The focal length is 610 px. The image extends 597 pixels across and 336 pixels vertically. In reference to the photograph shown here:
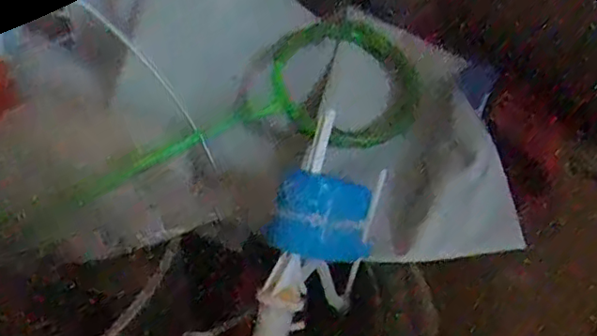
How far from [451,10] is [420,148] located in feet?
0.536

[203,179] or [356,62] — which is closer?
[203,179]

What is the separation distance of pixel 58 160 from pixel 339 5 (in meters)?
0.341

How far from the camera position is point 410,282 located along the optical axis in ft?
1.671

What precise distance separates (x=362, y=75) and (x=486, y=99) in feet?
0.423

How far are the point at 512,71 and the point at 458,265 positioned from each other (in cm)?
17.7

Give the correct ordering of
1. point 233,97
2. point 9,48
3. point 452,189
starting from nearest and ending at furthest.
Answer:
1. point 452,189
2. point 233,97
3. point 9,48

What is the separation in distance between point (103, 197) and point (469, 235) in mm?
328

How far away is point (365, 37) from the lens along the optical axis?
66.5 cm

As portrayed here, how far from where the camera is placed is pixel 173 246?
468mm

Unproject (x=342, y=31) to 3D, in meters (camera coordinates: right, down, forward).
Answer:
(0.048, -0.151, 0.677)

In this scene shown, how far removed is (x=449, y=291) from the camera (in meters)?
0.506

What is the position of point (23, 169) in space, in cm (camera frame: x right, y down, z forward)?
(-24.5, 0.1, 54.6)

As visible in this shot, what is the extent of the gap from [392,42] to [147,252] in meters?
0.346

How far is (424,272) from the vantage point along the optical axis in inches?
20.07

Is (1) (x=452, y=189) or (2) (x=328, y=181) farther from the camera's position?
(1) (x=452, y=189)

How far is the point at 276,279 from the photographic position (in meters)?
0.474

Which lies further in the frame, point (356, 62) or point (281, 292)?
point (356, 62)

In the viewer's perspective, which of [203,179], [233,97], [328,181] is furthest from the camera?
[233,97]

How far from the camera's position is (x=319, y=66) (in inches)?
26.40

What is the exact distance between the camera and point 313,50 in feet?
2.224

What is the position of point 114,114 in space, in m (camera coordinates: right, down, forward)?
(-0.192, -0.055, 0.635)

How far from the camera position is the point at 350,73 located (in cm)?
65.6
